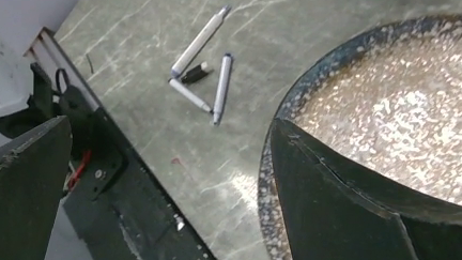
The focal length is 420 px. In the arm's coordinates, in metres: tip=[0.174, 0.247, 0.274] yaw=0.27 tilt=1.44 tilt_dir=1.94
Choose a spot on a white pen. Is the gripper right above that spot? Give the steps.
White pen: at (214, 24)
Spot straight below the gripper: (386, 235)
Offset right in the picture ≈ -0.142 m
Offset up in the picture ≈ 0.266 m
Picture right, in the arm's axes = (cos(yaw), sin(yaw)) = (cos(0.27), sin(0.27)) = (0.964, 0.267)
Picture up, in the arm's axes = (-sin(yaw), cos(yaw)) = (-0.267, 0.964)
Move = offset right × picture right + offset up × picture up = -0.142 × (0.964, 0.267) + 0.266 × (-0.267, 0.964) = (-0.208, 0.219) m
New position = tip + move = (0.174, 0.247) + (-0.208, 0.219) = (-0.034, 0.466) m
Length of the move = √((-0.208)² + 0.219²) = 0.302 m
Lined up (within 0.02 m)? 0.302 ≥ 0.02, so no
